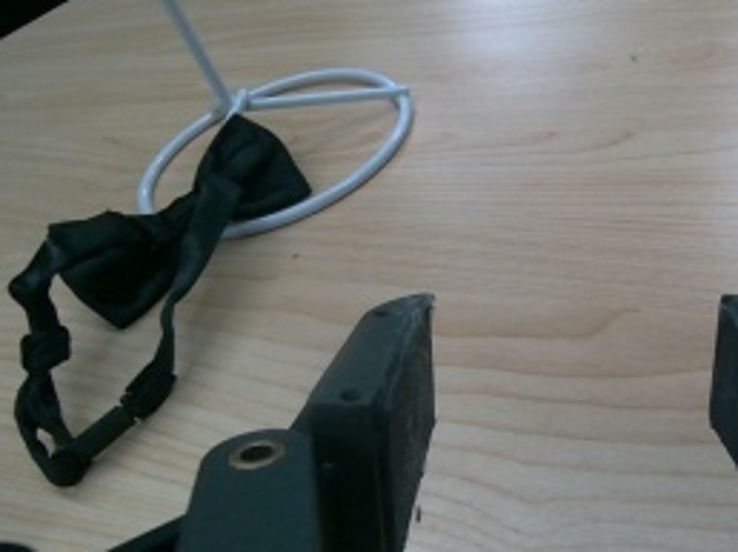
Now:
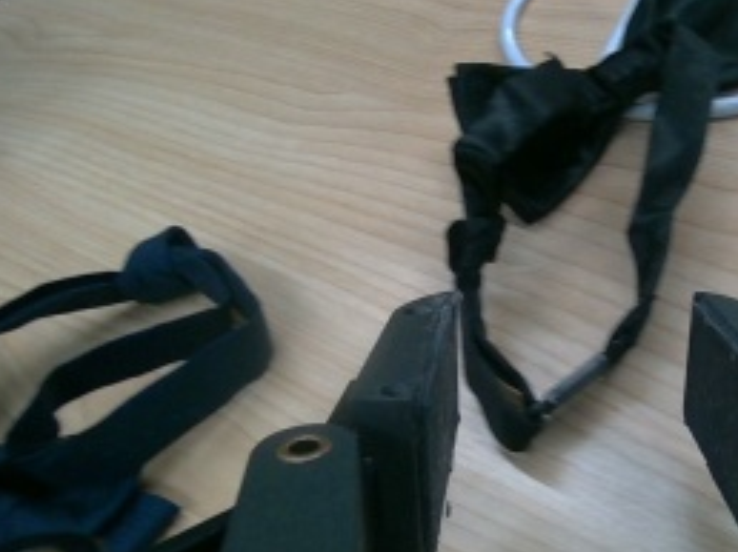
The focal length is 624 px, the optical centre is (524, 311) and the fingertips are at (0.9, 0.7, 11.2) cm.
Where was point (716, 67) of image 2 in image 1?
[235, 198]
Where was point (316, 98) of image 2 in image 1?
out of view
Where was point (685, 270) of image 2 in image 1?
[216, 340]
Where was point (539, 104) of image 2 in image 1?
[82, 243]
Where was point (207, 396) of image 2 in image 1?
out of view
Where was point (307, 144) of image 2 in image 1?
out of view
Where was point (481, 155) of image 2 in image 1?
[22, 288]
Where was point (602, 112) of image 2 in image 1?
[166, 241]
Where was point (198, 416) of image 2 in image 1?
out of view
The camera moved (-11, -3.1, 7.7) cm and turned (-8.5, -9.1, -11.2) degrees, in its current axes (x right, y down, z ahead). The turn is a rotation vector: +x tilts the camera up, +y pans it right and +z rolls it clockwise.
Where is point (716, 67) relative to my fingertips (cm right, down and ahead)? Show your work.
Match in image 1: (235, 198)
Lens distortion: small
Without the rotation = (235, 198) rotated by (8.5, 9.1, 11.2) degrees = (373, 64)
Shift in x = 373 − 716 = -343 px
Pixels from centre = 373 − 524 = -151 px
Depth = (focal length × move right − pixels from centre × move ahead) ÷ shift = (624 × (-11) − (-151) × 7.7) ÷ (-343) = (-6864 − (-1162.7)) ÷ (-343) = -5701.3 ÷ (-343) = 16.6 cm
Right of the camera = (x − centre x) × depth ÷ focal length = (716 − 524) × 16.6 ÷ 624 = 5.1 cm
Down from the camera = (y − centre y) × depth ÷ focal length = (67 − 311) × 16.6 ÷ 624 = -6.5 cm
Offset = (right, down, depth) − fingertips = (5.1, -6.5, 16.6) − (0.9, 0.7, 11.2) = (4.2, -7.2, 5.4) cm
Between the fingers? no
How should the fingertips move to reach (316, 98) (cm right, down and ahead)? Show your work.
Match in image 1: out of view, so can't triangulate
Estimated depth ≈ 23.6 cm
Right of the camera = (x − centre x) × depth ÷ focal length = (316 − 524) × 23.6 ÷ 624 = -7.9 cm
Down from the camera = (y − centre y) × depth ÷ focal length = (98 − 311) × 23.6 ÷ 624 = -8.1 cm
Offset = (right, down, depth) − fingertips = (-7.9, -8.1, 23.6) − (0.9, 0.7, 11.2) = (-8.8, -8.8, 12.4) cm
Between the fingers? no
